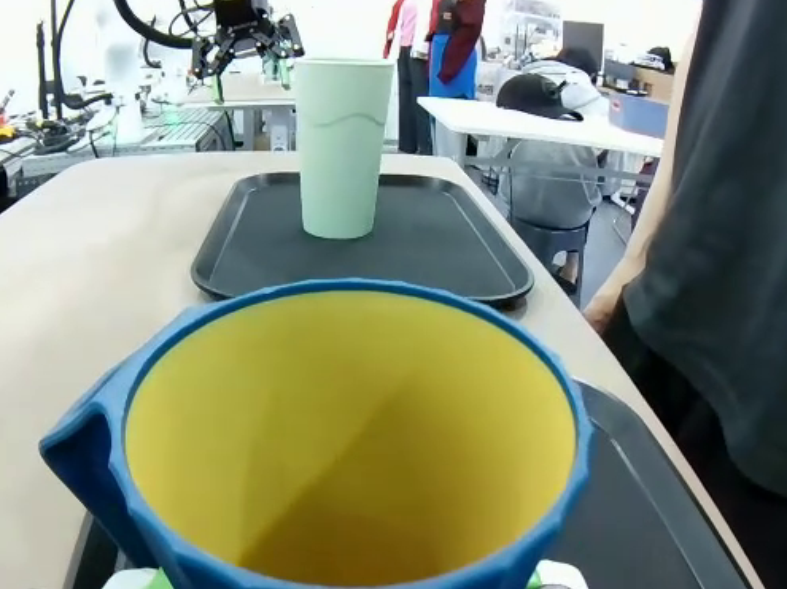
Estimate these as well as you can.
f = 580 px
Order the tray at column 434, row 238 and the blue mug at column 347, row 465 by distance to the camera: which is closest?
The blue mug, I think.
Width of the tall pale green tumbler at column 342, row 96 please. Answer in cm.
Probably around 7.3 centimetres.
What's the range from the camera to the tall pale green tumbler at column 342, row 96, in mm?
About 440 millimetres.
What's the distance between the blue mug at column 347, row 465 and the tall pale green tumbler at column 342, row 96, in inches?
I'd say 15.0 inches.
